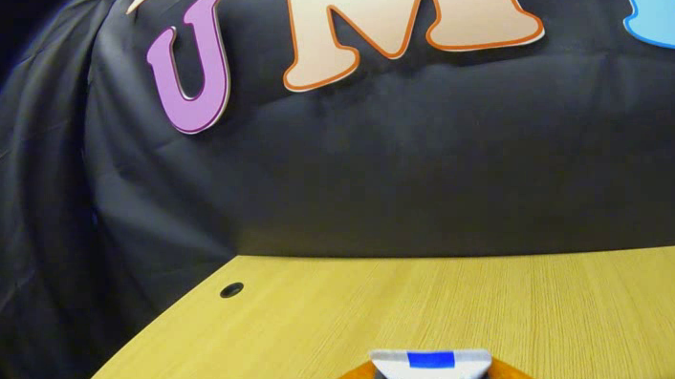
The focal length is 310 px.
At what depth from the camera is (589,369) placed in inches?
5.65

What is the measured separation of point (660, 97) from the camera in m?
0.203

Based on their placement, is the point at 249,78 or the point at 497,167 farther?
the point at 249,78

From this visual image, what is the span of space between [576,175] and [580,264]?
0.136m

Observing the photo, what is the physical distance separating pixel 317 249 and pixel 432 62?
1.318ft

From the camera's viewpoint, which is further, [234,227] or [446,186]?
[234,227]

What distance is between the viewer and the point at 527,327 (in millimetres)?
229

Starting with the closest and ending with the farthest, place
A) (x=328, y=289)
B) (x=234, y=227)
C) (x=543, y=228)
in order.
1. (x=543, y=228)
2. (x=328, y=289)
3. (x=234, y=227)

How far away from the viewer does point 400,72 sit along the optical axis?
37.0 cm

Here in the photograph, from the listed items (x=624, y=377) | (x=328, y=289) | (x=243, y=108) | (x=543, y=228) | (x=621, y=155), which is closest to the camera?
(x=624, y=377)

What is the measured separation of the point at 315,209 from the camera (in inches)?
20.40

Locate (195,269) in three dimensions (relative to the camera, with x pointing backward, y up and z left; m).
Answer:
(-0.753, -0.222, 0.404)

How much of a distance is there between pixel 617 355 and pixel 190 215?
32.24 inches

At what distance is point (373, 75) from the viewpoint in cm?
38.9

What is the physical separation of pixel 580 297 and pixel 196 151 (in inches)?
27.57

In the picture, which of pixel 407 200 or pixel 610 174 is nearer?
pixel 610 174

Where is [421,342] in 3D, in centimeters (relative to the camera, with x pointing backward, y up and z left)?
(-27.0, -17.9, -7.9)

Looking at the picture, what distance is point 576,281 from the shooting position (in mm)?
261

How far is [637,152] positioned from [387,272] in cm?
41.2

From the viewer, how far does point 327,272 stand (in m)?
0.509

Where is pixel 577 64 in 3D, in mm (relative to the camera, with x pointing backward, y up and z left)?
(-257, 191, -266)

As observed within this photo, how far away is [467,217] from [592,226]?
18.3 cm

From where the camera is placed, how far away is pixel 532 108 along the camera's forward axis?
30.4 cm
